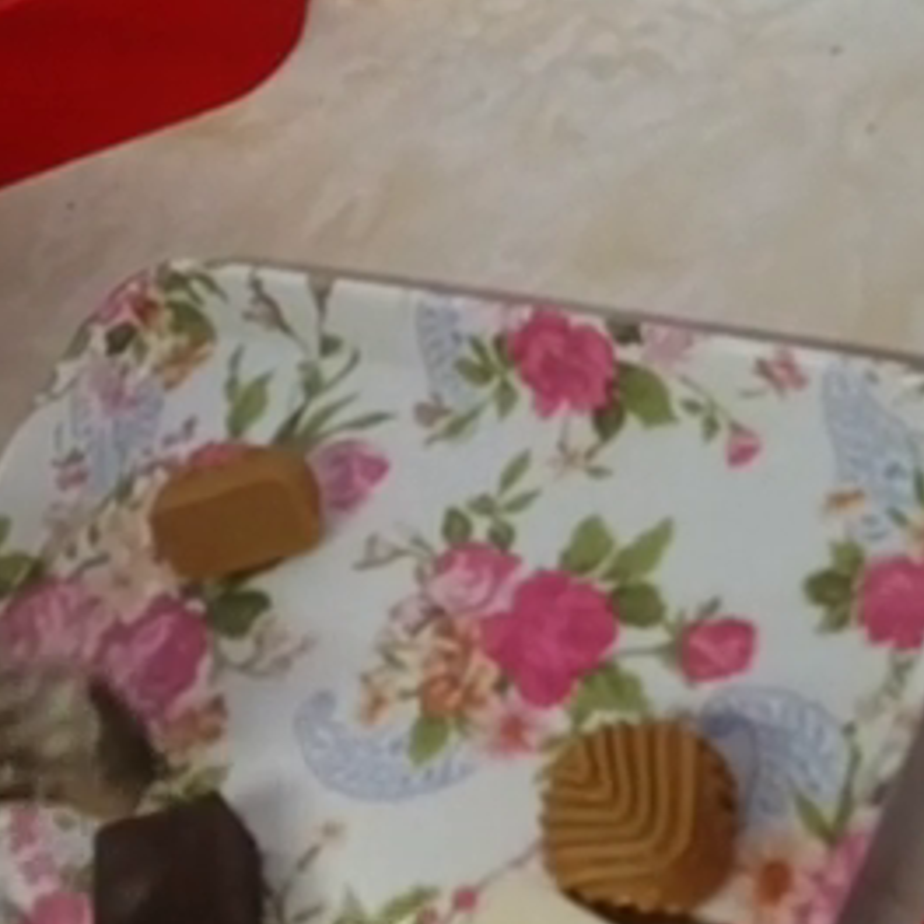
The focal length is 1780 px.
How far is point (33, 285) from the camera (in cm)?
45.0
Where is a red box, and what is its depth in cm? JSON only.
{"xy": [155, 19], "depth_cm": 42.6}
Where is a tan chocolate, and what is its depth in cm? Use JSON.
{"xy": [243, 512], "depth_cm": 33.3}
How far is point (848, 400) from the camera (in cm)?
27.7
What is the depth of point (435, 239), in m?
0.37
